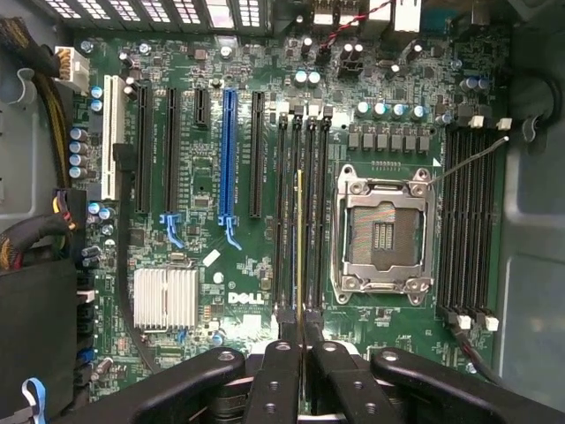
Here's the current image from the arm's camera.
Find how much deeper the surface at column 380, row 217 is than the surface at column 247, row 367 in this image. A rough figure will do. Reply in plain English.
By about 15cm.

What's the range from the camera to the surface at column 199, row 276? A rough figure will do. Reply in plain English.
Around 26cm.

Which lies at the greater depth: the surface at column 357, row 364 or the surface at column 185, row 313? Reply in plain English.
The surface at column 185, row 313 lies farther out.

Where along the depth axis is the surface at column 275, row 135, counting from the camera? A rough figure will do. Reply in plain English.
Close to 26cm.

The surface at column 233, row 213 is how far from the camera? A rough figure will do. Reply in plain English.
Somewhere near 26cm.

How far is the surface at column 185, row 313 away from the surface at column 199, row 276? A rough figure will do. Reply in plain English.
Around 3cm, point to point.

